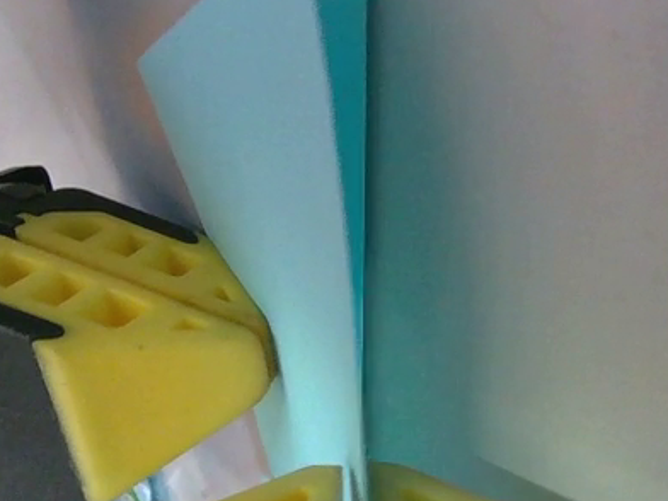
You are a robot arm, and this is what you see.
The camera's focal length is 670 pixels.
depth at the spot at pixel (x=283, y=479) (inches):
3.3
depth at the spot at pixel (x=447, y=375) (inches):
3.8
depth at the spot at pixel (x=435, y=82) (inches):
3.1
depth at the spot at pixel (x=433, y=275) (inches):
3.6
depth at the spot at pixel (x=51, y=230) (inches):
5.7
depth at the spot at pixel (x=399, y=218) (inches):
3.7
